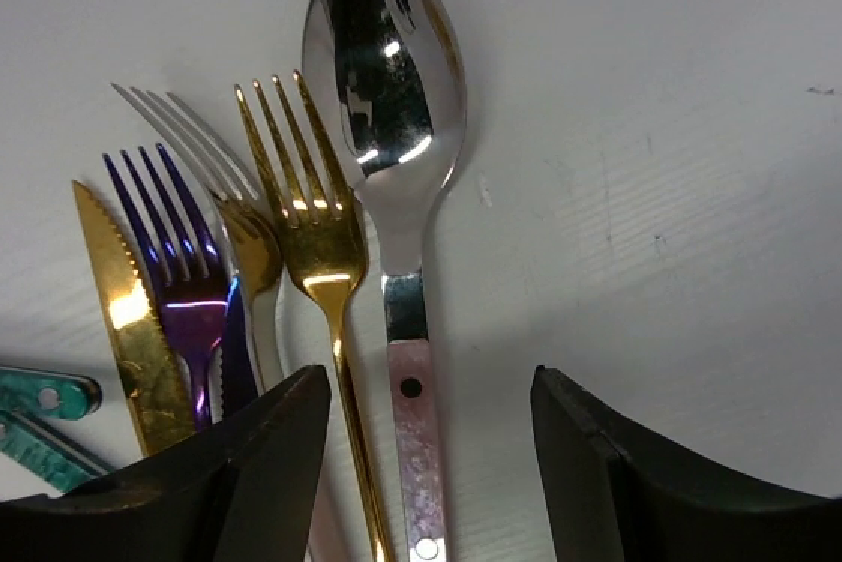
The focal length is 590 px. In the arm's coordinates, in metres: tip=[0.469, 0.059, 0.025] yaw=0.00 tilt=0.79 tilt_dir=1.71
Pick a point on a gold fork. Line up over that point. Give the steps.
Gold fork: pixel (317, 241)
Going straight down, the gripper lands at: (433, 373)
Gap right in the picture ≈ -0.031 m
Gap up in the picture ≈ 0.036 m
Picture right, in the arm's axes = (cos(yaw), sin(yaw)) = (cos(0.00), sin(0.00)) = (1.000, 0.000)
Picture up, in the arm's axes = (-sin(yaw), cos(yaw)) = (0.000, 1.000)
Move = gap right × picture right + gap up × picture up = -0.031 × (1.000, 0.000) + 0.036 × (0.000, 1.000) = (-0.031, 0.036) m
Target = tip + move = (0.469, 0.059) + (-0.031, 0.036) = (0.438, 0.095) m
Distance to move = √((-0.031)² + 0.036²) = 0.048 m
Lined up before moving (within 0.02 m)? 0.048 ≥ 0.02, so no
